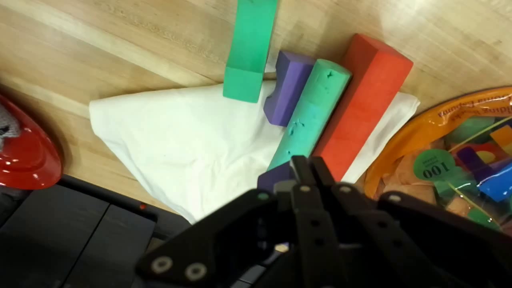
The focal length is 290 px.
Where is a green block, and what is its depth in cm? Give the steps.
Location: (246, 64)
Endpoints: (231, 45), (267, 52)
Span in pixels = sqrt((267 - 231)**2 + (52 - 45)**2) = 37 px
Real span ~ 3.6 cm
Distance = focal length * real span / span in pixels = 290 * 3.6 / 37 = 28.2 cm
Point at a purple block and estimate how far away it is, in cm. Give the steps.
Location: (294, 65)
Endpoints: (277, 125), (297, 54)
Span in pixels = sqrt((297 - 277)**2 + (125 - 54)**2) = 74 px
Real span ~ 8.1 cm
Distance = focal length * real span / span in pixels = 290 * 8.1 / 74 = 31.7 cm
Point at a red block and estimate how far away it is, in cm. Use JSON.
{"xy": [379, 66], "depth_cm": 25.4}
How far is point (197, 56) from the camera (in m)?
0.36
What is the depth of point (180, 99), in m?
0.37
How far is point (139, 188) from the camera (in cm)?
54.2
